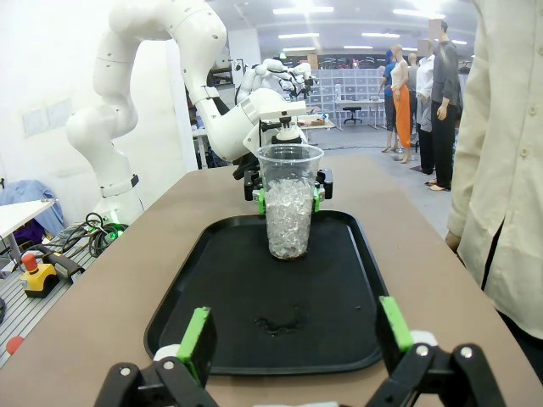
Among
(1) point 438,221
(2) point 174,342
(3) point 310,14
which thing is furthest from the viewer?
(3) point 310,14

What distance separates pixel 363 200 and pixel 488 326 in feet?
1.17

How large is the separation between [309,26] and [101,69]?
5034 millimetres

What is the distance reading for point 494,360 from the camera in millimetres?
193

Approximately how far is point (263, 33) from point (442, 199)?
4161 mm

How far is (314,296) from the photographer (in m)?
0.33

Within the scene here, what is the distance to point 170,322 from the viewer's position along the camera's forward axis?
317 millimetres

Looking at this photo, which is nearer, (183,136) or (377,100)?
(183,136)

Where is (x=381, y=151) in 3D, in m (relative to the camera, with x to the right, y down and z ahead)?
(1.715, -0.921, 4.316)

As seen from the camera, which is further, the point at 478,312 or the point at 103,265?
the point at 103,265

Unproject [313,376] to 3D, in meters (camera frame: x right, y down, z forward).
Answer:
(0.040, 0.136, 0.233)

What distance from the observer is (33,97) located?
1.78 m

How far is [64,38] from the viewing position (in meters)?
1.60

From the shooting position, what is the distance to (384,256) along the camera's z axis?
0.38 metres

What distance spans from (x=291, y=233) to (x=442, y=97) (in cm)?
284.4

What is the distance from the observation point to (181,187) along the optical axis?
0.83 metres

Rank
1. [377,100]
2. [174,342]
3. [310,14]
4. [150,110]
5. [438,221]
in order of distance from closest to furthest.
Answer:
[174,342] → [150,110] → [438,221] → [310,14] → [377,100]

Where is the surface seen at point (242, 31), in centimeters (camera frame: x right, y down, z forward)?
(-41.9, -325.3, 488.6)

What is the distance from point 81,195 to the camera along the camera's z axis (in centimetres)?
211.0

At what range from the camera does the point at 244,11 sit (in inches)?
165.81

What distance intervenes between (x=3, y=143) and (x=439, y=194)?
4087 mm

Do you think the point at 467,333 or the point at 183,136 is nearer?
the point at 467,333

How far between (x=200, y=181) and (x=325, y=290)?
626 mm
